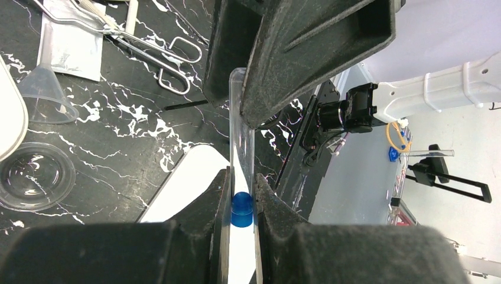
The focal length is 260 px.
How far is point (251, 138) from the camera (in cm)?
12.3
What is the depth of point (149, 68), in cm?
34.8
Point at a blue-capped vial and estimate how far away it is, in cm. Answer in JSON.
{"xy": [241, 209], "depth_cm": 13.0}
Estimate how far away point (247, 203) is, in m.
0.131
